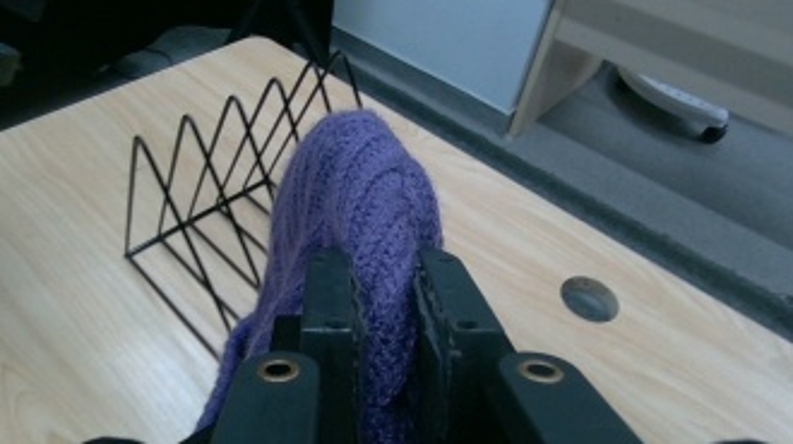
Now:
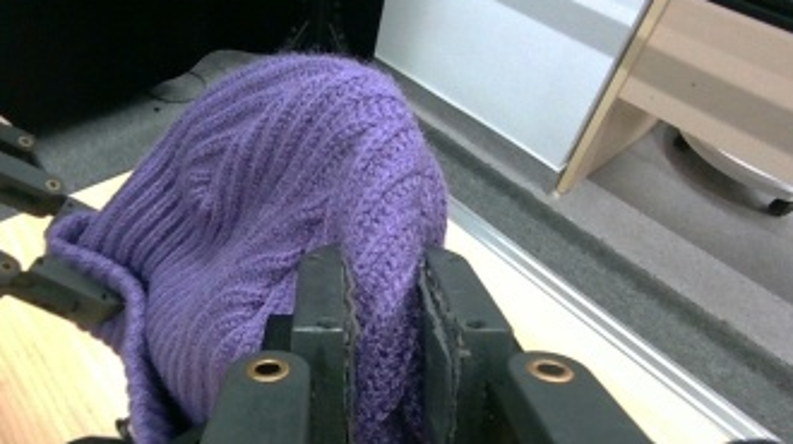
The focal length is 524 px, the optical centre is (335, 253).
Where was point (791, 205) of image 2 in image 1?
[721, 132]
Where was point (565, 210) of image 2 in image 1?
[518, 150]
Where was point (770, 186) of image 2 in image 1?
[702, 115]
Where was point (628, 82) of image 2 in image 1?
[561, 23]
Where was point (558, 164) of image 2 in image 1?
[508, 108]
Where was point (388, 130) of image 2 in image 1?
moved
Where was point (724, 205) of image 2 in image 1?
[662, 137]
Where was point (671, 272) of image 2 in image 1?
[616, 196]
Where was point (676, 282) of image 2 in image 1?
[621, 204]
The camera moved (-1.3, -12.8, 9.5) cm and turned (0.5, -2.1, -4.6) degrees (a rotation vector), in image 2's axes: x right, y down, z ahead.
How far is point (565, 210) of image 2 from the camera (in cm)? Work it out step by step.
Same point in image 1: (518, 150)
Lens distortion: small
With the camera's turn undone = (518, 150) rotated by (-0.5, 2.1, 4.6) degrees = (547, 169)
Parallax in y = 169 - 210 = -41 px
Pixels from centre = 169 - 253 = -84 px
Depth = (focal length * move down - pixels from centre * move ahead) / parallax = (524 * (-12.8) - (-84) * 9.5) / (-41) = (-6707.2 - (-798)) / (-41) = -5909.2 / (-41) = 144.1 cm
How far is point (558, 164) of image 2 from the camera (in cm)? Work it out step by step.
Same point in image 1: (508, 108)
Lens distortion: small
With the camera's turn undone = (508, 108) rotated by (-0.5, 2.1, 4.6) degrees = (540, 126)
Parallax in y = 126 - 164 = -38 px
Pixels from centre = 126 - 253 = -127 px
Depth = (focal length * move down - pixels from centre * move ahead) / parallax = (524 * (-12.8) - (-127) * 9.5) / (-38) = (-6707.2 - (-1206.5)) / (-38) = -5500.7 / (-38) = 144.8 cm
